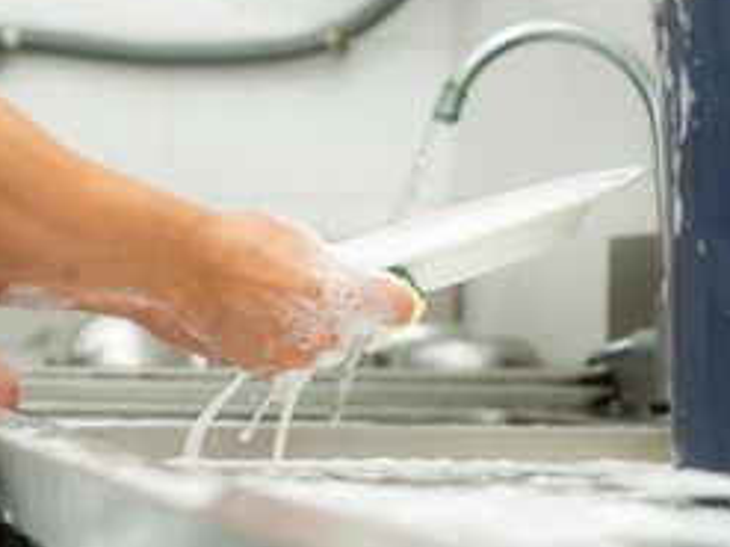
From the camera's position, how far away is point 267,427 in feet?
6.10

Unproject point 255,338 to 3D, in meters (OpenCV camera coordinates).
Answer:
(-0.06, 0.04, 1.21)

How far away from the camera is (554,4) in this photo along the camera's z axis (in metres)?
2.89

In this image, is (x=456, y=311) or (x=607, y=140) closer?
(x=607, y=140)

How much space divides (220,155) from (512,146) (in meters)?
0.45

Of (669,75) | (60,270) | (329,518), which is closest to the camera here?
(329,518)

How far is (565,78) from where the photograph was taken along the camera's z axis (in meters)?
2.82

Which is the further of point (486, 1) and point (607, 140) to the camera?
point (486, 1)

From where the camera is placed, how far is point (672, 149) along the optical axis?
1.04 metres

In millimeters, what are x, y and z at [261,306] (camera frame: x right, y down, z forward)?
(-56, 18, 1197)

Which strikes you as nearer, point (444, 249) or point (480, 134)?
point (444, 249)

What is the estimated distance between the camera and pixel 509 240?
1.27 metres

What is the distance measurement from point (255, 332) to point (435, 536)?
19.6 inches

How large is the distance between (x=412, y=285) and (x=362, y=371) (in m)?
1.22

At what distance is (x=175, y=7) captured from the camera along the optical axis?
3.20 metres

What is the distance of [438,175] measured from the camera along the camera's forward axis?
332 centimetres

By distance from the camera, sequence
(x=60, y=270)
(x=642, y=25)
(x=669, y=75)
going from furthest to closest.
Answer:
(x=642, y=25) > (x=60, y=270) > (x=669, y=75)

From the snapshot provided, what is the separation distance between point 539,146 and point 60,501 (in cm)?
192

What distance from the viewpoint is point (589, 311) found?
2.75 m

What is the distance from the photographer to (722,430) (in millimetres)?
1005

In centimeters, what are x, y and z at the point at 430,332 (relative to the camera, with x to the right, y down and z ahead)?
(8, 7, 279)

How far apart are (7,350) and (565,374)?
2.70 ft

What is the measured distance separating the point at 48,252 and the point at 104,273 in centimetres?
4
